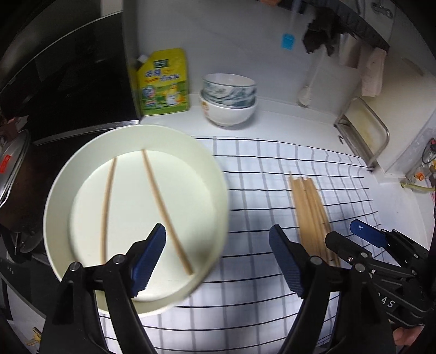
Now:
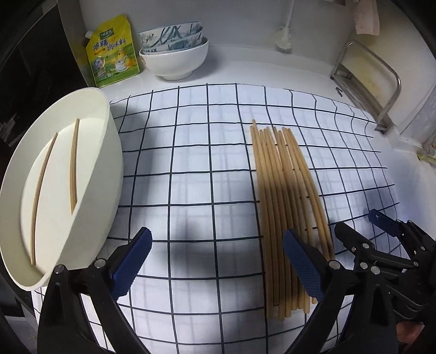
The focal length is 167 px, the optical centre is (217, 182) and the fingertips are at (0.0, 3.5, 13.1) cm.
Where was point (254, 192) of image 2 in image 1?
[295, 222]
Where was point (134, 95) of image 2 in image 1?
[198, 137]
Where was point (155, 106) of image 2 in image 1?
[219, 152]
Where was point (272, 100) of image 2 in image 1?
[300, 156]
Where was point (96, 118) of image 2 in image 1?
[163, 152]
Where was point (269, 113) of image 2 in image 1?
[298, 166]
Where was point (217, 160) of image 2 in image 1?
[273, 201]
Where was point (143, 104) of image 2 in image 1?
[208, 148]
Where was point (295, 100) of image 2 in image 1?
[314, 155]
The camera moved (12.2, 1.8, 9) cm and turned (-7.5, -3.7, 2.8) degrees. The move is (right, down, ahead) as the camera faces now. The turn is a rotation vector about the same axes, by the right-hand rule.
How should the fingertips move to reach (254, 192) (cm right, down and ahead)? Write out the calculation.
Same point in image 1: (295, 222)
Lens distortion: too large to triangulate
Estimated depth: about 18.5 cm
Right of the camera = (x - centre x) * depth / focal length = (254 - 217) * 18.5 / 167 = 4.1 cm
Down from the camera = (y - centre y) * depth / focal length = (192 - 182) * 18.5 / 167 = 1.1 cm
Offset = (right, down, depth) - fingertips = (4.1, 1.1, 18.5) - (0.0, 3.5, 13.1) = (4.1, -2.4, 5.4) cm
Between the fingers? no
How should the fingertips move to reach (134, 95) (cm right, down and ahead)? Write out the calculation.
Same point in image 1: (198, 137)
Lens distortion: too large to triangulate
Estimated depth: about 24.0 cm
Right of the camera: about -14.7 cm
Down from the camera: about -15.4 cm
Offset = (right, down, depth) - fingertips = (-14.7, -15.4, 24.0) - (0.0, 3.5, 13.1) = (-14.7, -18.9, 10.9) cm
Between the fingers? no
